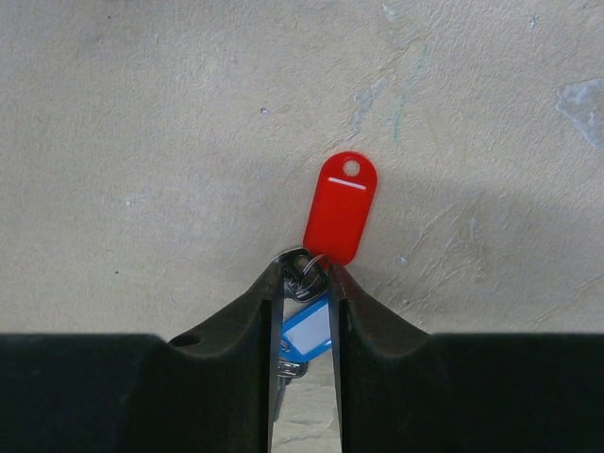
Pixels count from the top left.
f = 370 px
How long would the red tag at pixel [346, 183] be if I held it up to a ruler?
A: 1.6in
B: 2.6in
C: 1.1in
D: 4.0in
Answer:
A
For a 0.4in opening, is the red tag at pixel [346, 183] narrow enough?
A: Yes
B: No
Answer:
B
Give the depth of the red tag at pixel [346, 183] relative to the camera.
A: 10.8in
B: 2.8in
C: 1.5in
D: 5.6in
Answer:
D
